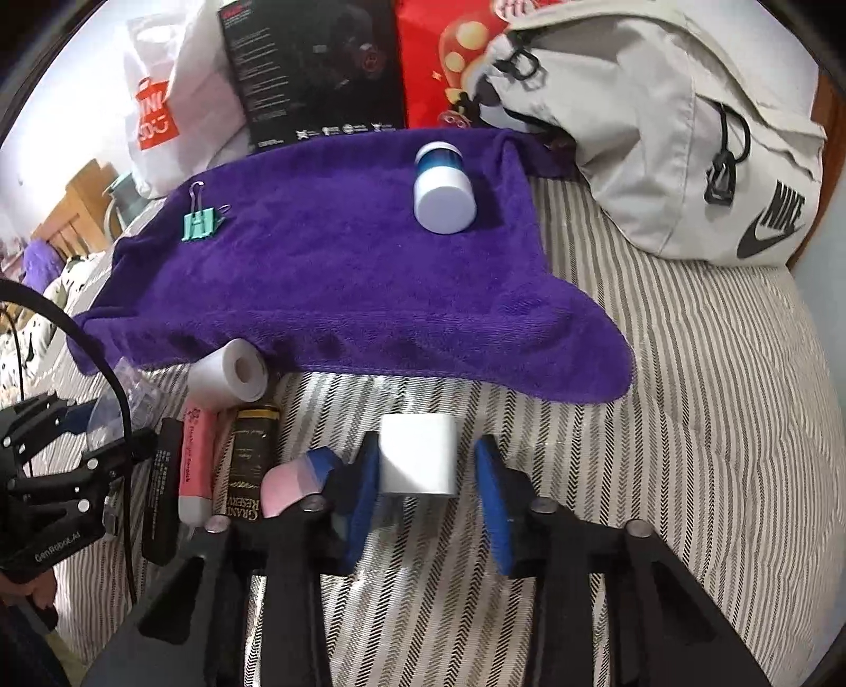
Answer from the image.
Am I right that the white charger at pixel [418, 444] is wider than 1.5cm?
=> Yep
Estimate the camera's range to the small white cylinder at pixel [230, 378]. [centimeters]
=> 11.9cm
From the camera's point of view, is the white charger at pixel [418, 444] or the teal binder clip at pixel [201, 223] farther away?
=> The teal binder clip
